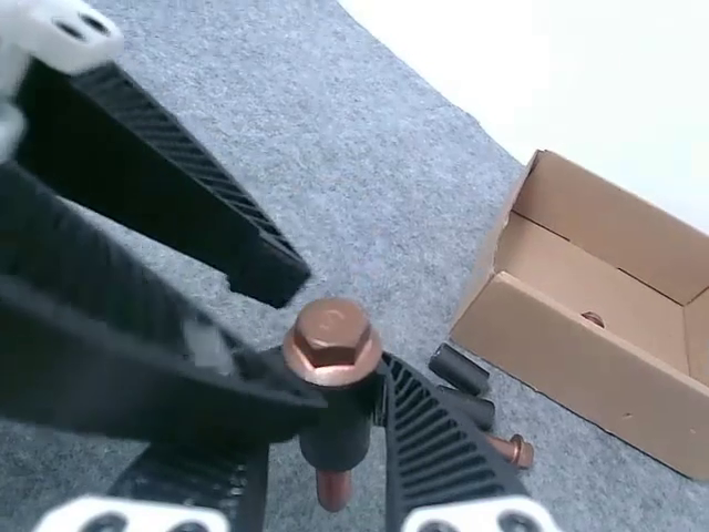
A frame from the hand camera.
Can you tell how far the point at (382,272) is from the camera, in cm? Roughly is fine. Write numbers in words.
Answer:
thirty-six centimetres
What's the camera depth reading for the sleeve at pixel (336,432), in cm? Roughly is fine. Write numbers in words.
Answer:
twelve centimetres
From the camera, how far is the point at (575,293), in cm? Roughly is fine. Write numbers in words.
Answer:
forty-one centimetres
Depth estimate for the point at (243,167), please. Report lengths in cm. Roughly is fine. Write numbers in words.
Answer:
thirty-eight centimetres
